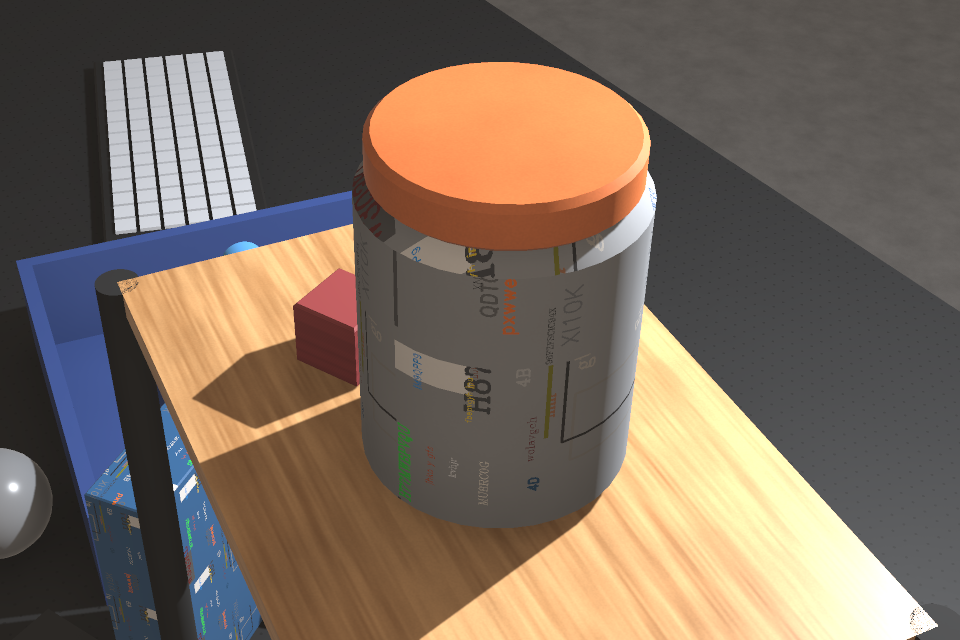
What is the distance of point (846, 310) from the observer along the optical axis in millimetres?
1064

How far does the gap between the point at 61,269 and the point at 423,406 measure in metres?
0.632

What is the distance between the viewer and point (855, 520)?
89.3cm

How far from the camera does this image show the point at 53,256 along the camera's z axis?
969 mm

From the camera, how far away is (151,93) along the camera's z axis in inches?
49.75

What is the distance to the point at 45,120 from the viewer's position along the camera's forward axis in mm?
1255

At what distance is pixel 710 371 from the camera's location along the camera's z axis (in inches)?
39.55

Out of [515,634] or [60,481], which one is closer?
[515,634]

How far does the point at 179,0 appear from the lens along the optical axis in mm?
1449

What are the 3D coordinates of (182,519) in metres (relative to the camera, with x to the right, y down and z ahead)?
(-0.146, 0.098, 0.687)

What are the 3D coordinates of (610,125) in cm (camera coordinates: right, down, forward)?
(3.7, -5.5, 39.3)

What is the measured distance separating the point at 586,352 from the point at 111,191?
827mm

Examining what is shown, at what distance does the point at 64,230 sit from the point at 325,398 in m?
0.706

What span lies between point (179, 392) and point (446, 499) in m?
0.114

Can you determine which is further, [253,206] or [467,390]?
[253,206]

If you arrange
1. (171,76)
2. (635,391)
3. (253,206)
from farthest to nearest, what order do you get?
(171,76) > (253,206) > (635,391)

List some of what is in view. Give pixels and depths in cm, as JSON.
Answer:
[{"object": "jar", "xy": [500, 289], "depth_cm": 37.1}]

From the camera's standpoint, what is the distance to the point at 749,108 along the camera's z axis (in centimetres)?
289.7
